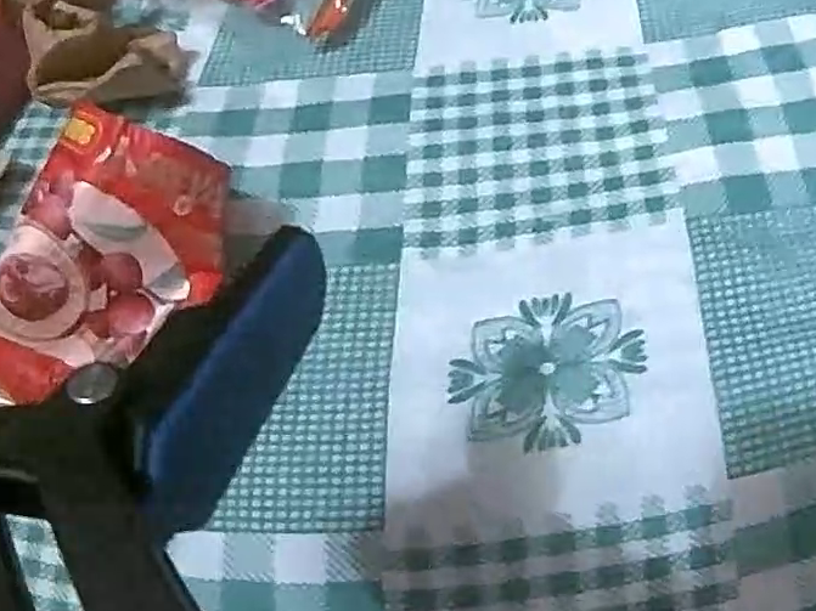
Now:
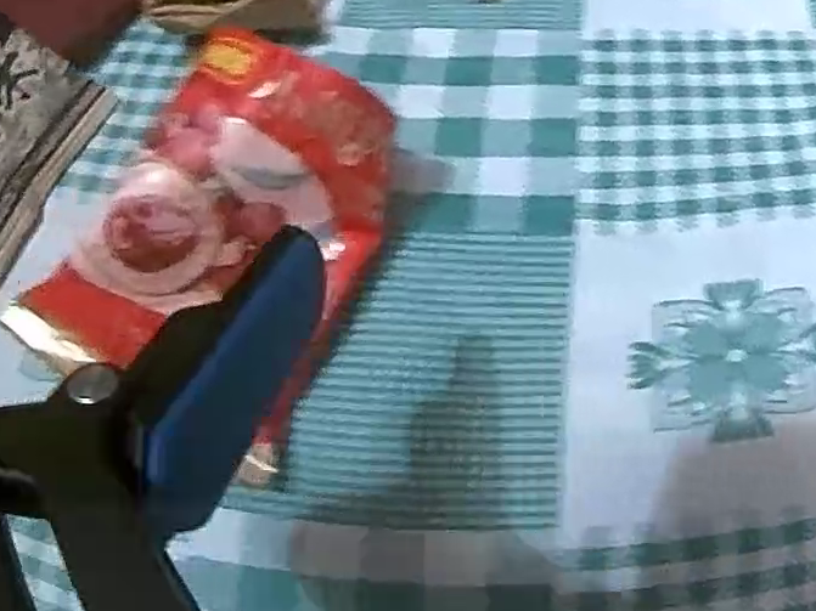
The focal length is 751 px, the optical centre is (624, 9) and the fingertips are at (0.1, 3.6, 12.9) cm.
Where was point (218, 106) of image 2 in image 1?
[72, 173]
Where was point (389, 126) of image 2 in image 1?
[223, 177]
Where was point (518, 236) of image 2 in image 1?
[349, 267]
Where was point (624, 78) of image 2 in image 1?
[451, 110]
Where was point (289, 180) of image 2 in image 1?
[133, 232]
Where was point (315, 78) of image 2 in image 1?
[144, 141]
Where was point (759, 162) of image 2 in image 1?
[577, 180]
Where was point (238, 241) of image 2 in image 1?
[103, 288]
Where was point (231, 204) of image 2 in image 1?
[91, 257]
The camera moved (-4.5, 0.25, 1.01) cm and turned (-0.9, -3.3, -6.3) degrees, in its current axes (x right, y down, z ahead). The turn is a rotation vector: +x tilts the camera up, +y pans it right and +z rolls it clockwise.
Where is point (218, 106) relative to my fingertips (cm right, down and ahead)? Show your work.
In image 1: (72, 173)
Lens distortion: too large to triangulate
Depth ≈ 14.4 cm
Right of the camera ≈ -8.8 cm
Down from the camera ≈ 2.1 cm
Offset = (right, down, depth) − fingertips = (-8.8, 2.1, 14.4) − (0.1, 3.6, 12.9) = (-8.9, -1.5, 1.5) cm
Would the fingertips close on that exact spot? no
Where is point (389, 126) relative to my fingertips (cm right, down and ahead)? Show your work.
In image 1: (223, 177)
Lens distortion: too large to triangulate
Depth ≈ 17.1 cm
Right of the camera ≈ -5.6 cm
Down from the camera ≈ 2.8 cm
Offset = (right, down, depth) − fingertips = (-5.6, 2.8, 17.1) − (0.1, 3.6, 12.9) = (-5.7, -0.8, 4.2) cm
Would the fingertips close on that exact spot? no
